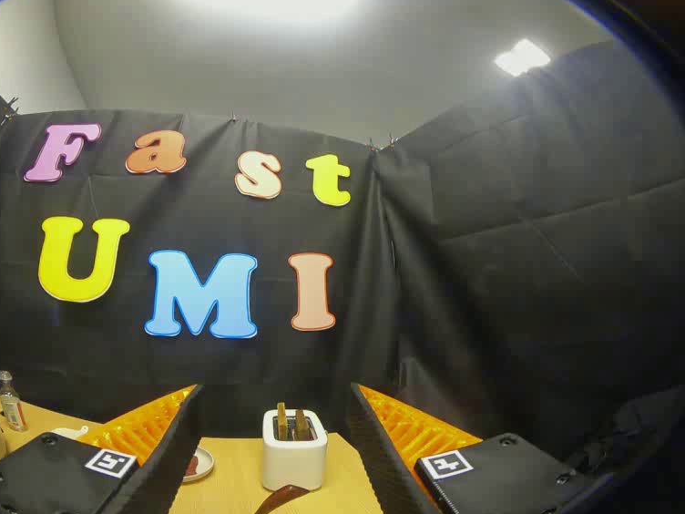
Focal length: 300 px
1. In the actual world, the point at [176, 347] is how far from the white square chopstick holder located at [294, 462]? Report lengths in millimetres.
591 millimetres
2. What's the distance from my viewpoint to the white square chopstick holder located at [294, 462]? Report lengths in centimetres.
40.8 centimetres
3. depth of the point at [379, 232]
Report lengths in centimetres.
122.4 centimetres
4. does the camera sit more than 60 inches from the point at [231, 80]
Yes
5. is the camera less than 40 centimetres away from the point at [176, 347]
No
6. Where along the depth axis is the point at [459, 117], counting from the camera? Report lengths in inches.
44.3 inches
